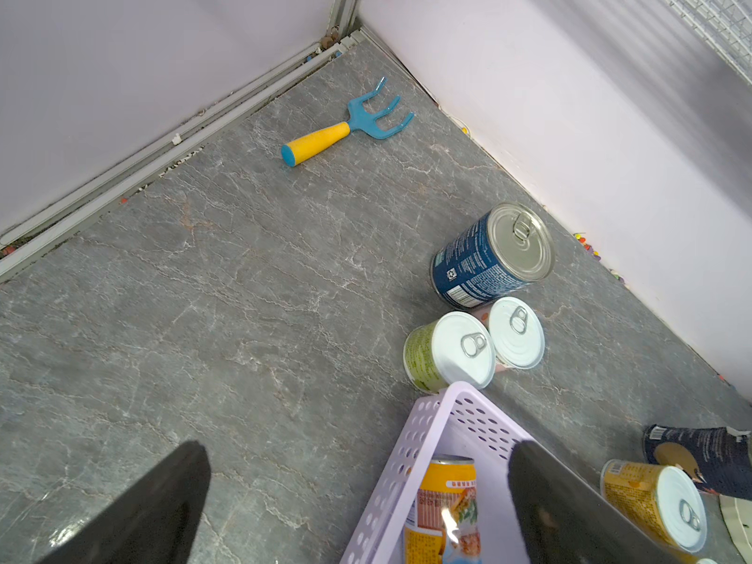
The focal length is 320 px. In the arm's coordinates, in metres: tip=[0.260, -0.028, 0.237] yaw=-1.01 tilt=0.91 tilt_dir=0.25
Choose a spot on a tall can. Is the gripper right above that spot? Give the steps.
Tall can: pixel (501, 255)
Where the gripper would land: (263, 427)
Gap right in the picture ≈ 0.200 m
Gap up in the picture ≈ 0.146 m
Picture right, in the arm's axes = (cos(yaw), sin(yaw)) = (cos(-1.01), sin(-1.01)) = (0.532, -0.847)
Picture up, in the arm's axes = (-sin(yaw), cos(yaw)) = (0.847, 0.532)
Move = gap right · picture right + gap up · picture up = 0.200 · (0.532, -0.847) + 0.146 · (0.847, 0.532) = (0.230, -0.092) m
Goal = tip + move = (0.260, -0.028) + (0.230, -0.092) = (0.490, -0.120) m
Distance to move = √(0.230² + (-0.092)²) = 0.248 m
Lined up (within 0.02 m)? 0.248 ≥ 0.02, so no
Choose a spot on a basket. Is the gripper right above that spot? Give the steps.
Basket: pixel (463, 416)
Where the gripper would land: (263, 427)
Gap right in the picture ≈ 0.196 m
Gap up in the picture ≈ 0.008 m
Picture right, in the arm's axes = (cos(yaw), sin(yaw)) = (cos(-1.01), sin(-1.01)) = (0.532, -0.847)
Picture up, in the arm's axes = (-sin(yaw), cos(yaw)) = (0.847, 0.532)
Move = gap right · picture right + gap up · picture up = 0.196 · (0.532, -0.847) + 0.008 · (0.847, 0.532) = (0.111, -0.162) m
Goal = tip + move = (0.260, -0.028) + (0.111, -0.162) = (0.371, -0.190) m
Distance to move = √(0.111² + (-0.162)²) = 0.196 m
Lined up (within 0.02 m)? 0.196 ≥ 0.02, so no
